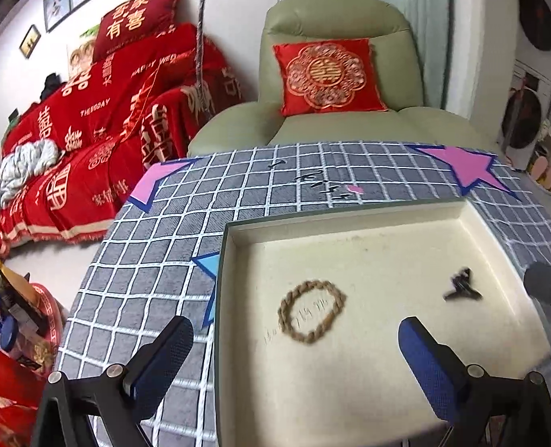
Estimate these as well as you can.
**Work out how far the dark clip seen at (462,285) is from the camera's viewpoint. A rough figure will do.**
187mm

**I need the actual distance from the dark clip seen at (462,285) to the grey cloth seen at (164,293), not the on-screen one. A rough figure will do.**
307mm

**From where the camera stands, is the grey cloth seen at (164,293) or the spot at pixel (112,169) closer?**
the grey cloth seen at (164,293)

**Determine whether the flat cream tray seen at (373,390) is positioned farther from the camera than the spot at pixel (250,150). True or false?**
false

